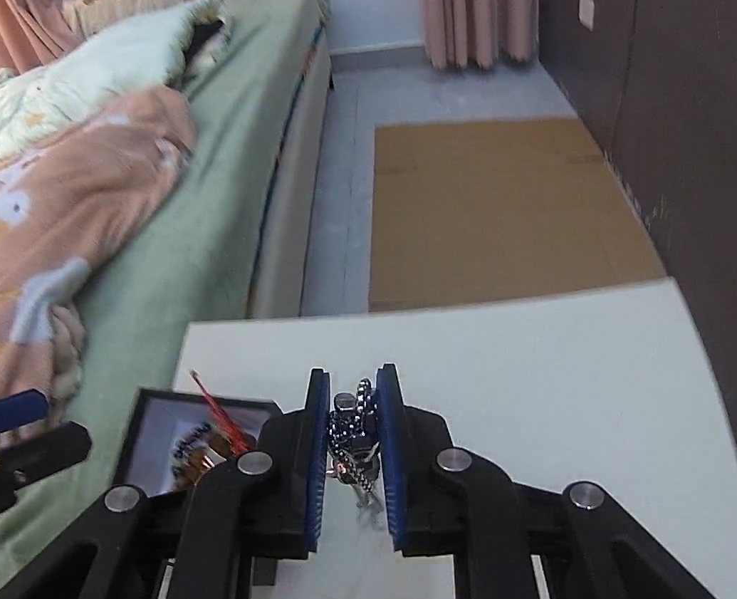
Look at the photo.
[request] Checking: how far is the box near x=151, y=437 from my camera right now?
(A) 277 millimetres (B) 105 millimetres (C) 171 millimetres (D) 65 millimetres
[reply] A
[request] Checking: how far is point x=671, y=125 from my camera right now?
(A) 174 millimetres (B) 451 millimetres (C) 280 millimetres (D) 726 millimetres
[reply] D
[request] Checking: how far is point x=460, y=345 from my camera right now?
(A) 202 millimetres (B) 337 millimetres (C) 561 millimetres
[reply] B
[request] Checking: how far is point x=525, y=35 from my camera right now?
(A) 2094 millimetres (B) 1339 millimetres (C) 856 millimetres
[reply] B
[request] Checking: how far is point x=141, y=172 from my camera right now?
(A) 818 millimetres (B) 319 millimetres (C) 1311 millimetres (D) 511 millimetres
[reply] D
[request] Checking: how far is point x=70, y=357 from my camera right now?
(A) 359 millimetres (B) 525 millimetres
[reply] A
